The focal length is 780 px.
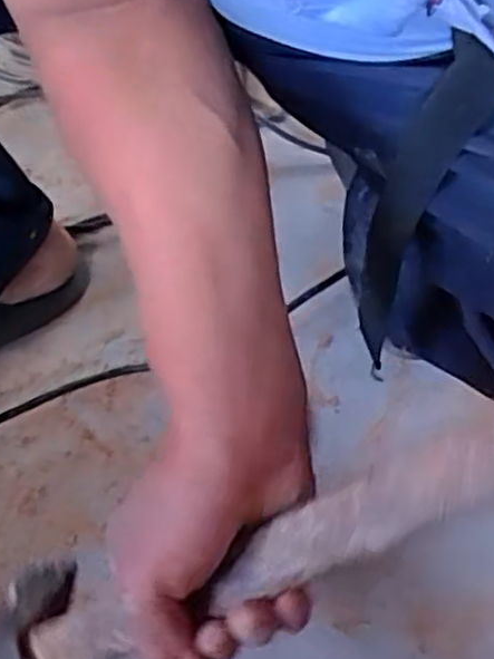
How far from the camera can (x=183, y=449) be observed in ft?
1.072

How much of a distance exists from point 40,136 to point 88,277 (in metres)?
0.253

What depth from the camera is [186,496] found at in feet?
1.054

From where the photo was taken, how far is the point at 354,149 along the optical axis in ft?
1.461

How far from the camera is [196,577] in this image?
1.046ft

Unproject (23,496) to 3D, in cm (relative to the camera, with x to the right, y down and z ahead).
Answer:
(-17.2, 12.9, 60.4)

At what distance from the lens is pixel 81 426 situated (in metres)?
0.630

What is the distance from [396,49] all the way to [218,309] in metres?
0.166

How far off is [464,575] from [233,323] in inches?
12.22

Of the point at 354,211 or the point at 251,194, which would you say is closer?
the point at 251,194

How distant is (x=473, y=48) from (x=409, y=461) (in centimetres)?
20.4

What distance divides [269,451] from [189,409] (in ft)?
0.125

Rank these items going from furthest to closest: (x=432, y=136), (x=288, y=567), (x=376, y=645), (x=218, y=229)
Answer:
(x=376, y=645)
(x=432, y=136)
(x=218, y=229)
(x=288, y=567)

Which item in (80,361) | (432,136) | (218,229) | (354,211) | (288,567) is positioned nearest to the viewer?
(288,567)

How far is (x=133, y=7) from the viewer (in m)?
0.366

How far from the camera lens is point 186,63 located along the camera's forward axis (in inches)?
14.47

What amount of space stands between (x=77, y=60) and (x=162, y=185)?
76 mm

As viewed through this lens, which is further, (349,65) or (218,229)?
(349,65)

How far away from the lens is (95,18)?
1.198 ft

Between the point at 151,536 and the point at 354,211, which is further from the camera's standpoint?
the point at 354,211

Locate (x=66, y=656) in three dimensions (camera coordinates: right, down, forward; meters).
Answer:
(-0.089, 0.160, 0.383)

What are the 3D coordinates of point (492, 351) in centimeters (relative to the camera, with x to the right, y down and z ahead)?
(12.0, 1.1, 38.0)

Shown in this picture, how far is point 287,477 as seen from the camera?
0.333 metres
